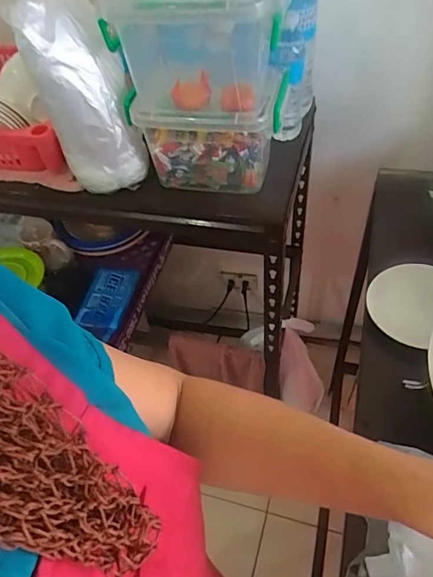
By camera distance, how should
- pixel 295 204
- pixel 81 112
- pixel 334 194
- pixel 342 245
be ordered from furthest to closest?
1. pixel 342 245
2. pixel 334 194
3. pixel 295 204
4. pixel 81 112

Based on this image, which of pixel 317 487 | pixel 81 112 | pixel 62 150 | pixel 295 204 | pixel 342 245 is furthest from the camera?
pixel 342 245

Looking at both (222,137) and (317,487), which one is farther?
(222,137)

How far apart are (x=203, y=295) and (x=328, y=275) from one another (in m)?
0.453

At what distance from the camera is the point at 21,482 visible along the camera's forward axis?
16.1 cm

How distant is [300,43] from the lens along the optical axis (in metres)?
0.701

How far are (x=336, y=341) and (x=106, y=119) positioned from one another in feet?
3.738

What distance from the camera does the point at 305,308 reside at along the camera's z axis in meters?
1.544

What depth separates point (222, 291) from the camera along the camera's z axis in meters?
1.571

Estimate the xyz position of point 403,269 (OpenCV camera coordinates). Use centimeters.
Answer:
(27.9, -2.7, 68.6)

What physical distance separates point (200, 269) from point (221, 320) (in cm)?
28.3

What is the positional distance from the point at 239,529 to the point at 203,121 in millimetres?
1073

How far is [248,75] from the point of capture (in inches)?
26.83

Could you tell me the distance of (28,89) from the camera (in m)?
0.857

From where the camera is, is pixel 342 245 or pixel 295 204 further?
pixel 342 245

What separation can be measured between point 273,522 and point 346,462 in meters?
1.083

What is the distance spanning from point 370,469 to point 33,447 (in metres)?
0.202

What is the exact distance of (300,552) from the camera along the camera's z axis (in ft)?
3.810

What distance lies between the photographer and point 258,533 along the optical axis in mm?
1209

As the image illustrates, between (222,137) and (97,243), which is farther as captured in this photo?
(97,243)

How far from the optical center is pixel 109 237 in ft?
3.711

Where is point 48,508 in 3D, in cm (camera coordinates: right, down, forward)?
(-6.3, 8.2, 16.4)

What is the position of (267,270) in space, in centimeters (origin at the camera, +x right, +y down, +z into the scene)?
(8.8, -3.0, 78.9)
